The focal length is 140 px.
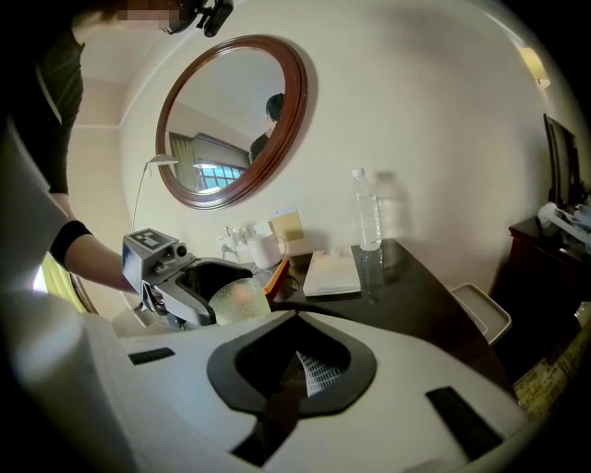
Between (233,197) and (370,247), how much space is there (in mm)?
469

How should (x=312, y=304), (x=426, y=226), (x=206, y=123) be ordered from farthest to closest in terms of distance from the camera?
(x=206, y=123) → (x=426, y=226) → (x=312, y=304)

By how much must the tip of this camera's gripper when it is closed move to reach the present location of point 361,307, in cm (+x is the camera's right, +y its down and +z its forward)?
(11.1, 5.7, 9.8)

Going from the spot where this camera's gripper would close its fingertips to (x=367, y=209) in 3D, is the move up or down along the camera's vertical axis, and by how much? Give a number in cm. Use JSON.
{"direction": "up", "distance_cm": 13.3}

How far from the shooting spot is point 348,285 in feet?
0.81

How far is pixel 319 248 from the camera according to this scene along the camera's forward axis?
46.7 cm

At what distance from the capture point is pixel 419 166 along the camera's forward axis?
31.2 centimetres

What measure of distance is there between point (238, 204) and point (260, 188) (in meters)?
0.11

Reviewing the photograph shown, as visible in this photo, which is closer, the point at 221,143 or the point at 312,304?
the point at 312,304

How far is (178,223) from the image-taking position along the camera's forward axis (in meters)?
0.59

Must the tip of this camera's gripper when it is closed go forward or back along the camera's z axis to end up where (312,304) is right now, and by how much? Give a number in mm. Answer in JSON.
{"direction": "forward", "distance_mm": 139}

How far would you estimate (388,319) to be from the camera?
16.5 cm

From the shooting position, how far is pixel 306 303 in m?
0.25

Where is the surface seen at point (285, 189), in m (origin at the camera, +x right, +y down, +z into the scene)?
(-0.039, -0.161, 0.429)

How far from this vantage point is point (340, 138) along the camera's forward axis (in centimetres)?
34.3

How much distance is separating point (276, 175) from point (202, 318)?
1.374 ft

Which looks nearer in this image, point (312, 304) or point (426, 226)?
point (312, 304)

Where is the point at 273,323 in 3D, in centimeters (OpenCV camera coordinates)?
(-1.6, 5.6, 8.4)

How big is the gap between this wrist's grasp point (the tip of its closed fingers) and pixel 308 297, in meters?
0.17

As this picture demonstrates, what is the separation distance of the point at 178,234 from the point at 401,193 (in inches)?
39.24

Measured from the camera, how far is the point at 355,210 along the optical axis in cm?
35.5

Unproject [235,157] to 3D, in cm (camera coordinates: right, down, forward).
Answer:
(-21.5, -28.7, 41.7)

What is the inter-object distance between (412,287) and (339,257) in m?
0.18

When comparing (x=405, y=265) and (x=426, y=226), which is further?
(x=426, y=226)

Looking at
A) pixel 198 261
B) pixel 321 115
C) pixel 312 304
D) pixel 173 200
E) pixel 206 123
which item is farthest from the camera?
pixel 173 200

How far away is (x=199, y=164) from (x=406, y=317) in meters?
0.77

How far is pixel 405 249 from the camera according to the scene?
30.6cm
